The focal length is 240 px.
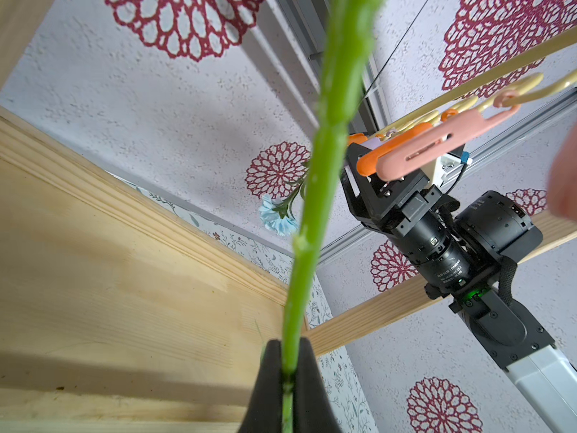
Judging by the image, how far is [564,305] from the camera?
0.58m

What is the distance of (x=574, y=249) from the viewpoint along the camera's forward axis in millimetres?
599

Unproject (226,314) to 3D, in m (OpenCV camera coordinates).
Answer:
(-0.102, 0.152, 0.404)

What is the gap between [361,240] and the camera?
0.91 meters

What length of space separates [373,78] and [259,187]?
1.030 feet

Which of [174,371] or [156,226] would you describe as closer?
[174,371]

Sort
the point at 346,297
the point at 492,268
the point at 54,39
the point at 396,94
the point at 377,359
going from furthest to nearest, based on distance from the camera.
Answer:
1. the point at 346,297
2. the point at 377,359
3. the point at 396,94
4. the point at 54,39
5. the point at 492,268

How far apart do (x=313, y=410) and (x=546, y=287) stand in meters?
0.86

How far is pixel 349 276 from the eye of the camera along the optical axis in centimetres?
90.5

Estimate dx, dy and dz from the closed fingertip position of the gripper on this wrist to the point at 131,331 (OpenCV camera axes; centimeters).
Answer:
(-17.7, 7.1, 18.0)

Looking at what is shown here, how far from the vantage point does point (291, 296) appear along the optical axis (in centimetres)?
6.8

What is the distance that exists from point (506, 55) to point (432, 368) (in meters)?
0.76

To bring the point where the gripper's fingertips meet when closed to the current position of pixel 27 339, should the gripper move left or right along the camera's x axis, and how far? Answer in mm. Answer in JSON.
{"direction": "left", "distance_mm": 220}

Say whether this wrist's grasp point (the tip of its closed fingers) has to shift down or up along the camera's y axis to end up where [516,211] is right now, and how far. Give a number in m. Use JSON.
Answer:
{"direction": "up", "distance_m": 0.055}

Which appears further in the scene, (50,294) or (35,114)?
(35,114)

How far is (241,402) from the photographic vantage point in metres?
0.34

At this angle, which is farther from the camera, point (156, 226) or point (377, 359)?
point (377, 359)

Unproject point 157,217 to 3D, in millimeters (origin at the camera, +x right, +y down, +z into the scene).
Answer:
(-185, 1, 348)

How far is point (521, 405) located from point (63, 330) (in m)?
0.90

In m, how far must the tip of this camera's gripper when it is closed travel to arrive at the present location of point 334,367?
0.66

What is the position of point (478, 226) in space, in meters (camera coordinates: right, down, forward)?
(0.204, 0.010, 0.255)

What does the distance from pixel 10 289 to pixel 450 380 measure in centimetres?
88.5

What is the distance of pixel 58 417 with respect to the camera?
17.1cm

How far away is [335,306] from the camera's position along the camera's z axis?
895 millimetres

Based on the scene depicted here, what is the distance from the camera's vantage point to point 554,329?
577 mm

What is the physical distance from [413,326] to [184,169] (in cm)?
75.8

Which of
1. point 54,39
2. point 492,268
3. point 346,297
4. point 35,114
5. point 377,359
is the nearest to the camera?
point 492,268
